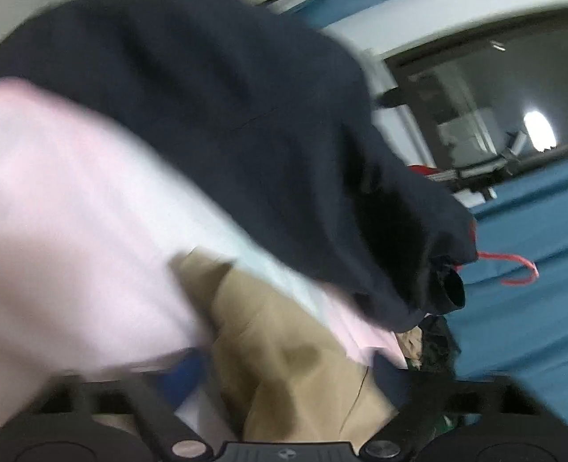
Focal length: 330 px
Where in the image can you see a dark navy garment?
Answer:
x=240, y=119
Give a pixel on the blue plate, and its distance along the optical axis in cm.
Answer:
No blue plate in view, so I can't say.
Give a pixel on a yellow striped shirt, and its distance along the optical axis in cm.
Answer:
I don't see any yellow striped shirt in this image.
